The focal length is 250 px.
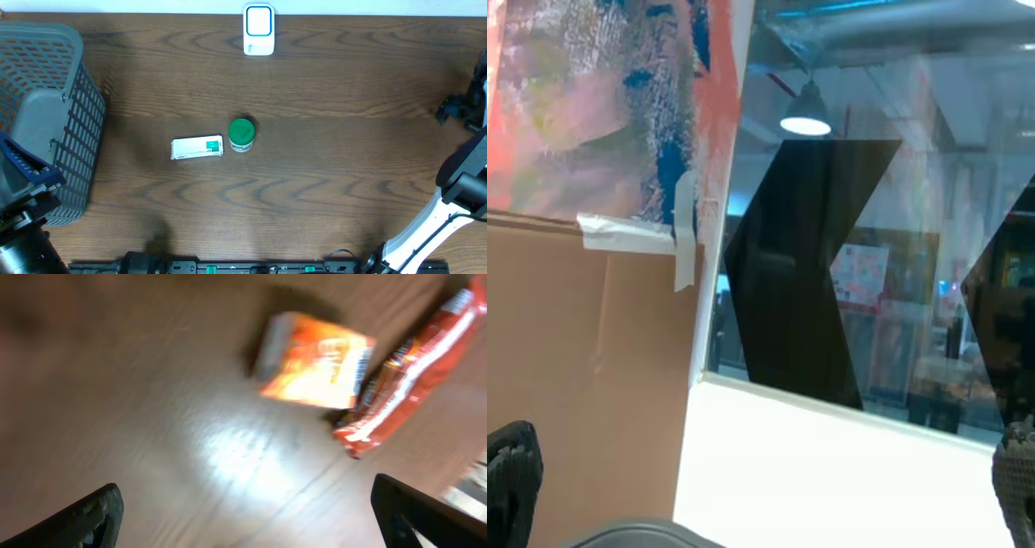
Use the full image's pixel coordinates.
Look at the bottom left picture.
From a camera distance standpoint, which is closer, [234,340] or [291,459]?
[234,340]

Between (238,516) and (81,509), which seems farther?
(238,516)

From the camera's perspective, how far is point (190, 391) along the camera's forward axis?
172 millimetres

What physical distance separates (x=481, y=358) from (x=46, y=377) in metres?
0.39

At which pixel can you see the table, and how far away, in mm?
[228, 449], 199 mm

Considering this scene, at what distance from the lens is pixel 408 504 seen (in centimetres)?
7.5

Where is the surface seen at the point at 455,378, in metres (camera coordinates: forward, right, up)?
(0.263, 0.231, 0.034)

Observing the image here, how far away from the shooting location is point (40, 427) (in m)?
0.15

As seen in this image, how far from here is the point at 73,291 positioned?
0.13 m

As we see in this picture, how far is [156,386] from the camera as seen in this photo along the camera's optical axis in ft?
0.54

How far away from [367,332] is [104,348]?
0.20m

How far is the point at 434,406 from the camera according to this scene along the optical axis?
0.878 feet

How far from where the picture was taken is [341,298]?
0.19m

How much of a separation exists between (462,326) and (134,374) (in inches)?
10.88

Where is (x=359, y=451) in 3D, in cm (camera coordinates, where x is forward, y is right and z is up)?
(23.1, 11.1, -3.9)

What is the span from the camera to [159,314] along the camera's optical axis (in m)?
0.15

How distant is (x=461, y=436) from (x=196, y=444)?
12.97 inches

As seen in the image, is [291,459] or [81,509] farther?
[291,459]
